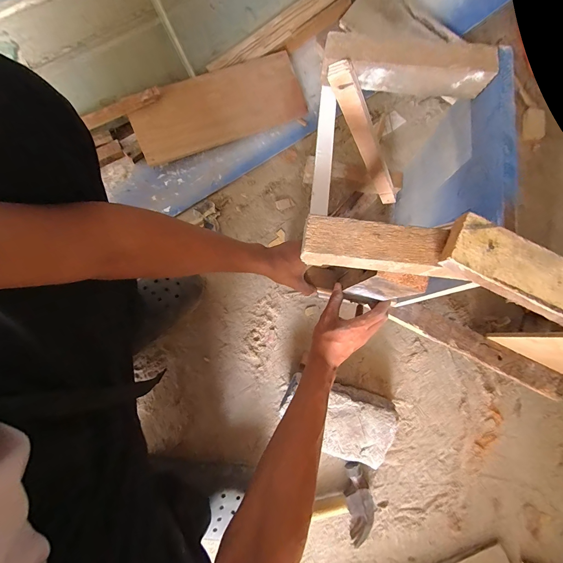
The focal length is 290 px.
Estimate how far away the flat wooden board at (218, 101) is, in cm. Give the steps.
Opposite edges: (135, 134), (298, 80)
True size ≈ 39.1 cm
Size in the image = sqrt((298 - 135)^2 + (134 - 80)^2) = 172 px
Depth = focal length * true size / size in the image = 290 * 39.1 / 172 = 65.9 cm
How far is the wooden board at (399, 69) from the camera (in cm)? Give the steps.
Opposite edges: (323, 60), (496, 75)
True size ≈ 21.2 cm
Size in the image = sqrt((496 - 323)^2 + (75 - 60)^2) = 174 px
Depth = focal length * true size / size in the image = 290 * 21.2 / 174 = 35.3 cm
